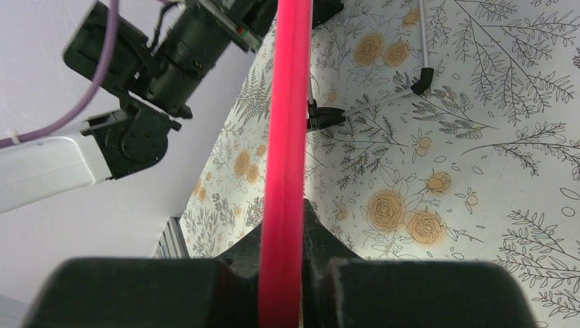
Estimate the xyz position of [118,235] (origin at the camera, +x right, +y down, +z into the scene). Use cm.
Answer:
(-37.9, 15.9, 67.1)

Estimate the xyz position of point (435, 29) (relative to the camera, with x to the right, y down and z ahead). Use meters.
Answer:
(0.137, -0.126, 0.284)

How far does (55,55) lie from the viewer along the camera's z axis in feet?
1.485

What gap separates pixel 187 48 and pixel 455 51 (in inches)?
9.97

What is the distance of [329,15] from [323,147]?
0.182 m

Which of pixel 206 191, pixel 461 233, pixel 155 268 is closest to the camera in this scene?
pixel 155 268

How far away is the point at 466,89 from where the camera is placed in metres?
0.252

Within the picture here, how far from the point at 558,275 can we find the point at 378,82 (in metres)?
0.221

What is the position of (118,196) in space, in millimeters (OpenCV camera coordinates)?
(-351, 66, 621)

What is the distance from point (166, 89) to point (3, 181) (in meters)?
0.165

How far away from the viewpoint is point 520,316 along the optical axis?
3.0 centimetres

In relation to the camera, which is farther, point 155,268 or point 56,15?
point 56,15

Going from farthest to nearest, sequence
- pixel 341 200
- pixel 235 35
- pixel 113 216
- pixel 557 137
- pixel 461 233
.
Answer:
pixel 113 216
pixel 341 200
pixel 235 35
pixel 461 233
pixel 557 137

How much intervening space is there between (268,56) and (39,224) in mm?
533

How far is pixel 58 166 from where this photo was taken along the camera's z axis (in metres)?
0.291

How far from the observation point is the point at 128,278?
33mm

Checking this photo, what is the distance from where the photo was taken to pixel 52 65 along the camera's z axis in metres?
0.458

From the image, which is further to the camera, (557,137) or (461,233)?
(461,233)

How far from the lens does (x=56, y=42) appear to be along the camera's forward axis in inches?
17.54

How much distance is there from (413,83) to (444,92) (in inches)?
1.36

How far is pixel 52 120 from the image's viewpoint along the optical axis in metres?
0.495

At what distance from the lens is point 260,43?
0.320m

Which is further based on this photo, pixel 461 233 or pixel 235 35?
pixel 235 35
